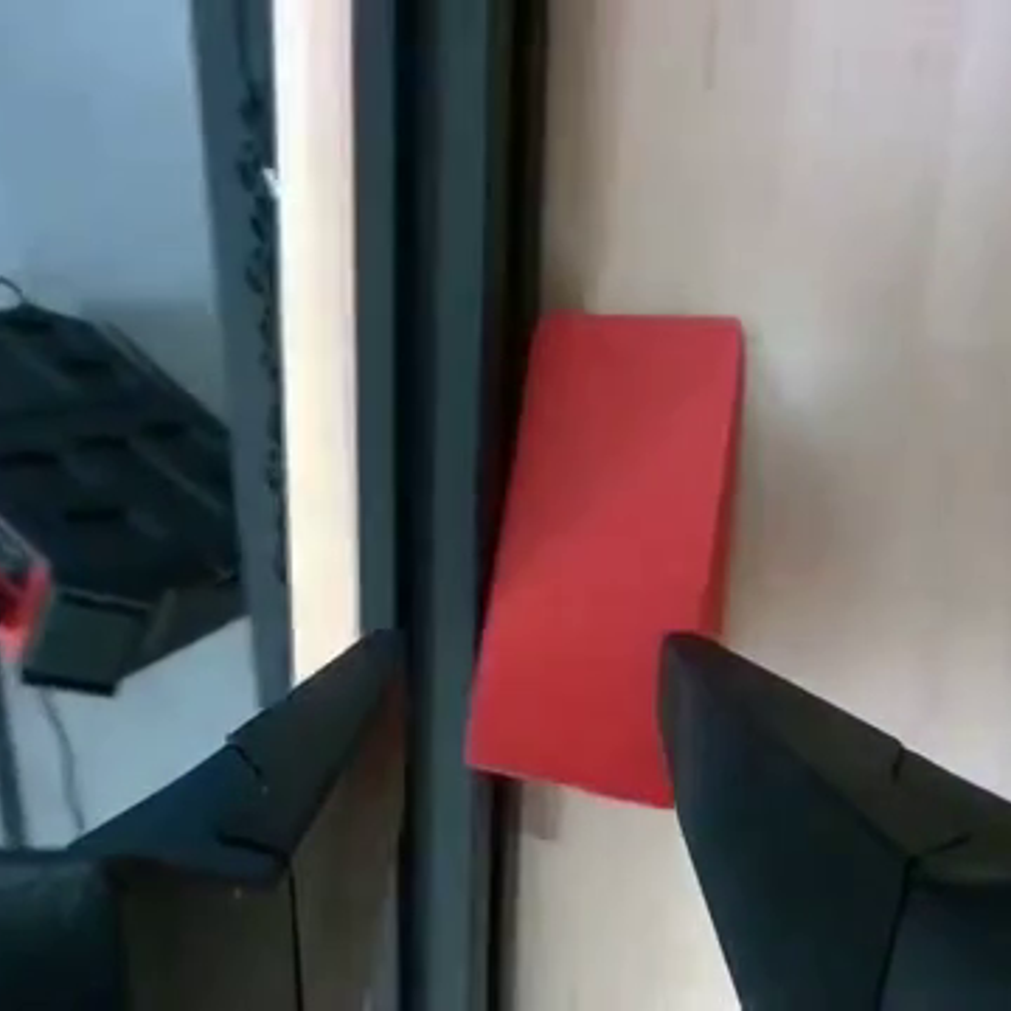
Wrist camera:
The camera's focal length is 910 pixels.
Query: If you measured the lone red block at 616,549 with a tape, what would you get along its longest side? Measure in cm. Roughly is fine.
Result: 6 centimetres
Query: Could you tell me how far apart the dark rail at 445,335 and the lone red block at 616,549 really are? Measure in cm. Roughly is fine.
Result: 4 centimetres
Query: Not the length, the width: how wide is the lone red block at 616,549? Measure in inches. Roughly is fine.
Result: 1 inch
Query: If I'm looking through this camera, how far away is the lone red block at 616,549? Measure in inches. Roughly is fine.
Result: 5 inches
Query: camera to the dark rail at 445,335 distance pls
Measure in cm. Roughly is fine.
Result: 12 centimetres
